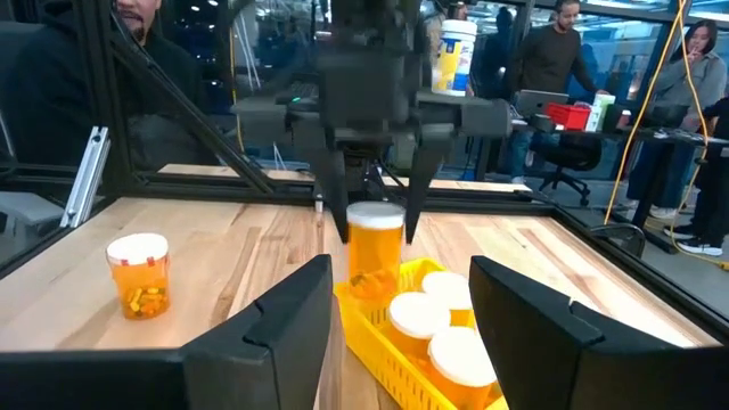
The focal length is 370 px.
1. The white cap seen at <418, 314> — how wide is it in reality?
44 mm.
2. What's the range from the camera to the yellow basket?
270 mm.
